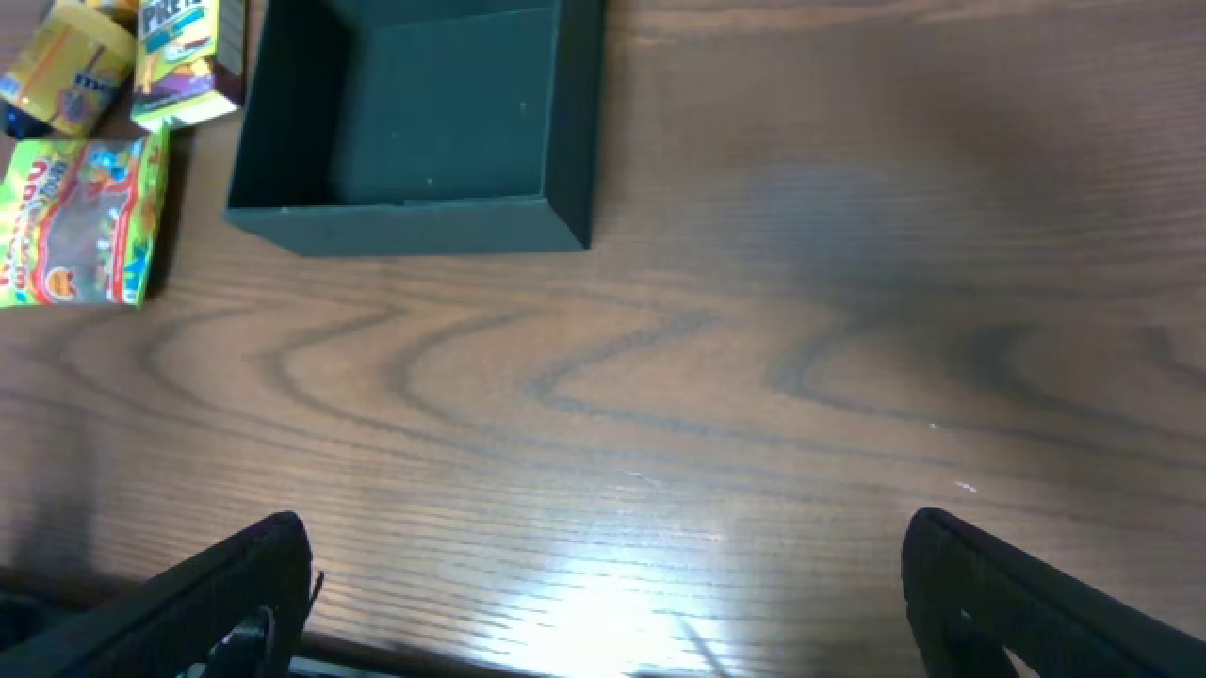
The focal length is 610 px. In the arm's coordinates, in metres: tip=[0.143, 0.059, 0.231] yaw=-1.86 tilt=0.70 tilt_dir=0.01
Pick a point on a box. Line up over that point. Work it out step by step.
Box: pixel (417, 144)
Where the gripper would land: (709, 506)
Offset right in the picture ≈ -0.188 m
Offset up in the picture ≈ 0.236 m
Picture right, in the arm's axes = (cos(yaw), sin(yaw)) = (cos(-1.86), sin(-1.86)) = (-0.285, -0.958)
Picture up, in the arm's axes = (-sin(yaw), cos(yaw)) = (0.958, -0.285)
Move = offset right · picture right + offset up · picture up = -0.188 · (-0.285, -0.958) + 0.236 · (0.958, -0.285) = (0.280, 0.113) m
Target = tip + move = (0.143, 0.059) + (0.280, 0.113) = (0.423, 0.172) m
Length of the move = √(0.280² + 0.113²) = 0.302 m
Lined up before the move (within 0.02 m)? 0.302 ≥ 0.02, so no
